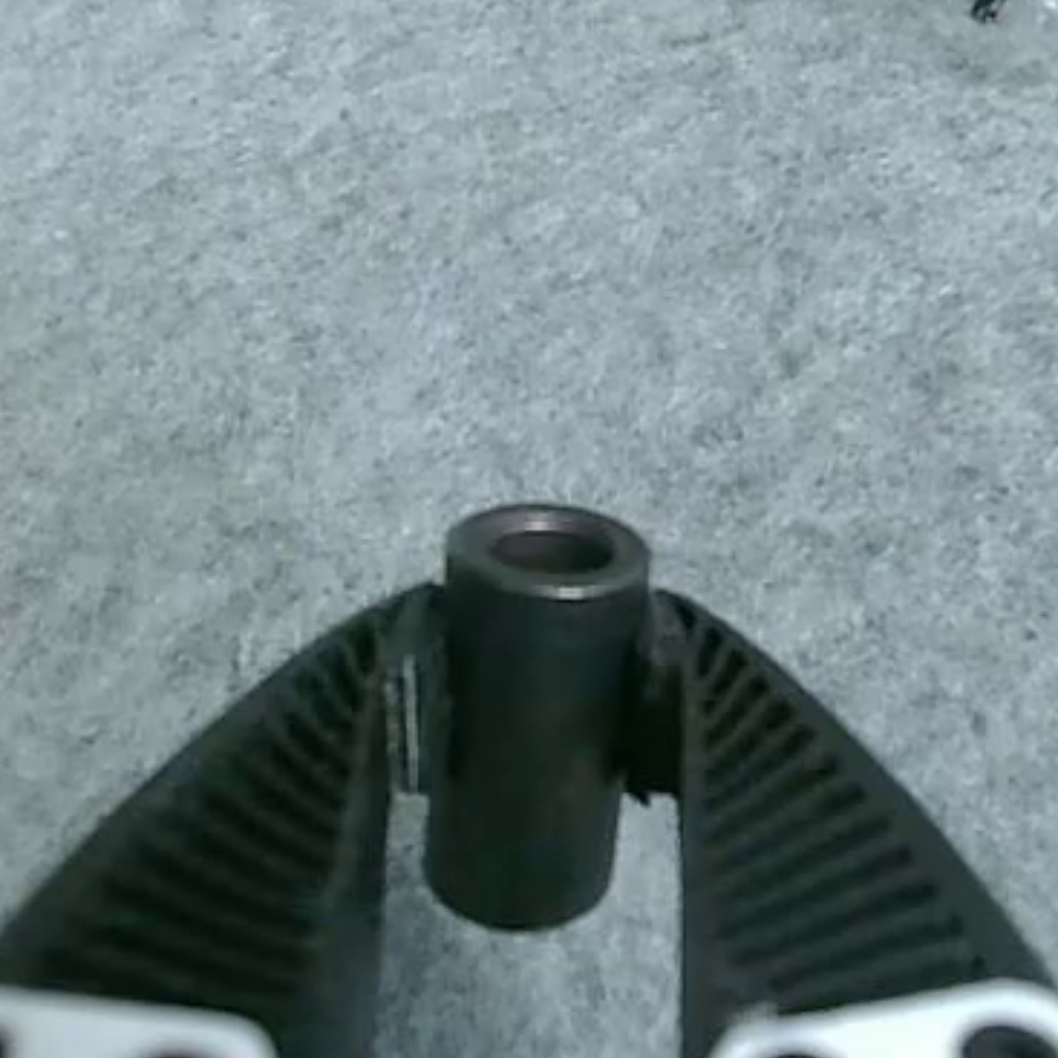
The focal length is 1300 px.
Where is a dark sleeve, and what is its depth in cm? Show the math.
Position in the image: (534, 750)
Opposite edges: (500, 926), (561, 510)
Size in the image = √((561 − 500)² + (926 − 510)²) = 420 px
True size ≈ 4.2 cm
Depth = focal length × true size / size in the image = 1300 × 4.2 / 420 = 13.0 cm
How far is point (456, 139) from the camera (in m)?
0.295
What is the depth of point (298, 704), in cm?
10.8
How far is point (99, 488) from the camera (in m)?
0.252
